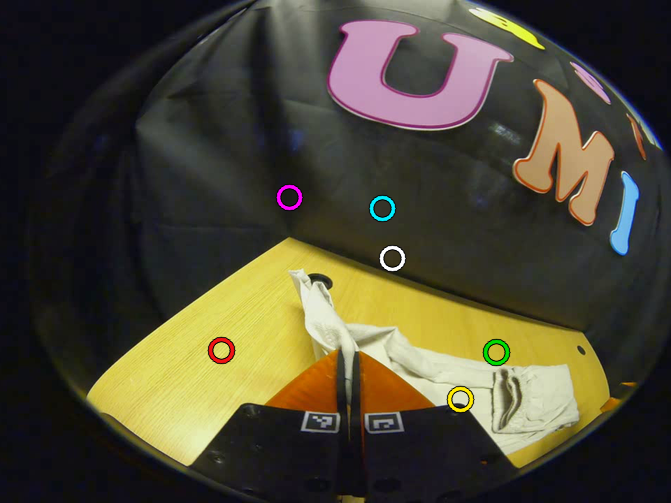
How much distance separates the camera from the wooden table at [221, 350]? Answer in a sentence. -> The depth of the wooden table at [221, 350] is 22.6cm.
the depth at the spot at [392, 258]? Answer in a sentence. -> The range from the camera to the spot at [392, 258] is 46.6cm.
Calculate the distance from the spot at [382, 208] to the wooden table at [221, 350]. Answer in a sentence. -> The direct distance between the spot at [382, 208] and the wooden table at [221, 350] works out to 37.3cm.
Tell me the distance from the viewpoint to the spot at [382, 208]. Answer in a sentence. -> Measured from the camera, the spot at [382, 208] is 41.0cm away.
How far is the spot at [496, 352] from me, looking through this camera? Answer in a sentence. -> Along the camera's viewing axis, the spot at [496, 352] is 30.1cm out.
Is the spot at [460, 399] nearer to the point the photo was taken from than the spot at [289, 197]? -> Yep
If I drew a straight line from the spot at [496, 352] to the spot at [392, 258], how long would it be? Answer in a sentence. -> The distance separating the spot at [496, 352] and the spot at [392, 258] is roughly 31.6cm.
